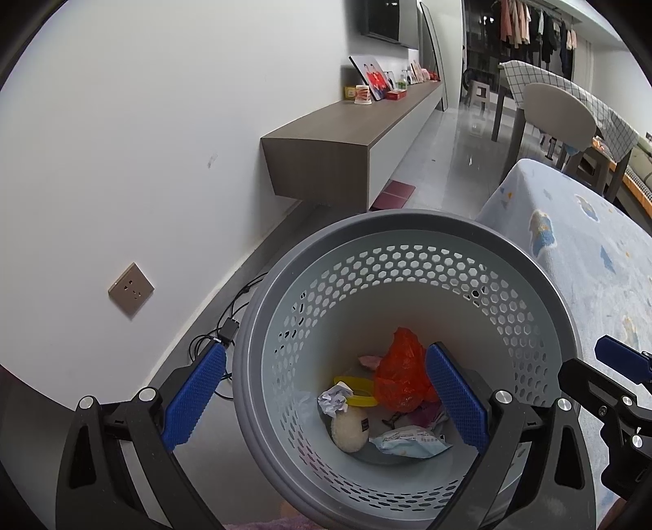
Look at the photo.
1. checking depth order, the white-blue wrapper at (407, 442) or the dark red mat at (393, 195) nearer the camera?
The white-blue wrapper.
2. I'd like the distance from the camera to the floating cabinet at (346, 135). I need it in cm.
About 57.6 centimeters.
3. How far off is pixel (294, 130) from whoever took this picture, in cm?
About 63.9 centimeters.
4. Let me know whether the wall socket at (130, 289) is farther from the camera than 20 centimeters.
Yep.
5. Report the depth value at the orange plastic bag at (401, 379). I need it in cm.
About 28.2 centimeters.
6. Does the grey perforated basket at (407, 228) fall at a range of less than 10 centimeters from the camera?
Nope.
